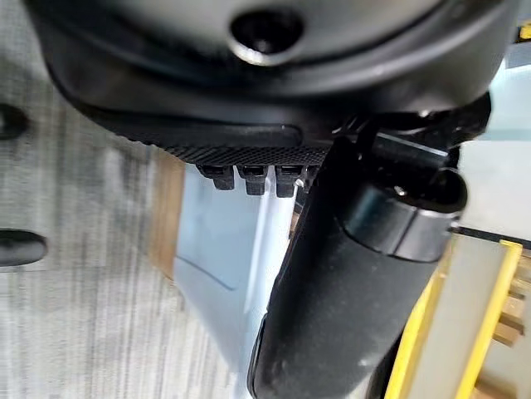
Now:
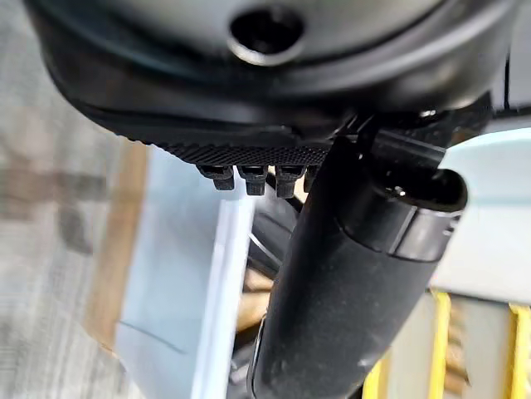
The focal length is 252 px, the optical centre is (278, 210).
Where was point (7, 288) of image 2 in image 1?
[80, 222]
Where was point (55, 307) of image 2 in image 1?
[122, 239]
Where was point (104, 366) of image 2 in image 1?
[168, 290]
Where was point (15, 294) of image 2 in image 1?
[87, 227]
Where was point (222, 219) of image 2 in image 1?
hidden
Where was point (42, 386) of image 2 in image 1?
[119, 303]
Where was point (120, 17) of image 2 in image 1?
on the gripper
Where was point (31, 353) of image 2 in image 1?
[107, 276]
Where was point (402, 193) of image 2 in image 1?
on the gripper
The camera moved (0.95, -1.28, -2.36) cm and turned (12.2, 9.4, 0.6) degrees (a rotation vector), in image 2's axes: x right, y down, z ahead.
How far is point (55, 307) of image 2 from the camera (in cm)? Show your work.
In image 1: (122, 239)
Lens distortion: small
Corrected for the turn = (122, 239) rotated by (-12.2, -9.4, -0.6) degrees = (47, 306)
Parallax in x = 47 - 55 = -8 px, too small to triangulate
Estimated depth: about 52.5 cm
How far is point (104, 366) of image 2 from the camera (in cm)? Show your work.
In image 1: (168, 290)
Lens distortion: small
Corrected for the turn = (168, 290) rotated by (-12.2, -9.4, -0.6) degrees = (100, 368)
Parallax in x = 100 - 104 = -4 px, too small to triangulate
Estimated depth: about 61.5 cm
